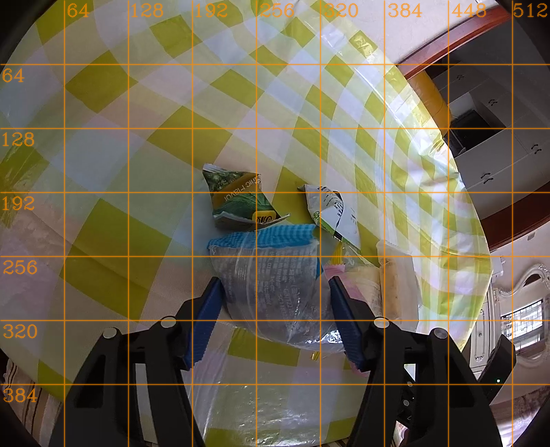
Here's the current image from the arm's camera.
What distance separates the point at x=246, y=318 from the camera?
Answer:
Approximately 10.3 centimeters.
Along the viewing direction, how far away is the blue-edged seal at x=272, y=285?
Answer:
9.4 centimeters.
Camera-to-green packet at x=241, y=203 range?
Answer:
The camera is 12.0 centimeters from the green packet at x=241, y=203.
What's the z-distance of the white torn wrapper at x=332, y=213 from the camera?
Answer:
About 15.7 centimeters.
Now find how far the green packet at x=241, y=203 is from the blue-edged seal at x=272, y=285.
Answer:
Around 5.1 centimeters.
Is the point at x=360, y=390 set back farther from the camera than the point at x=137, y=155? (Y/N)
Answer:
Y.
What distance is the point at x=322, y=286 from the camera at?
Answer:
10.2 centimeters.
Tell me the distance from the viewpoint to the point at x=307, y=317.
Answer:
The depth is 9.5 centimeters.
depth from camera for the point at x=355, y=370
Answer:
Close to 16.3 centimeters.
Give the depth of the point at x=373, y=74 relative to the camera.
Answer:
It's 32.9 centimeters away.
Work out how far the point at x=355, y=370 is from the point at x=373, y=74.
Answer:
I get 51.8 centimeters.
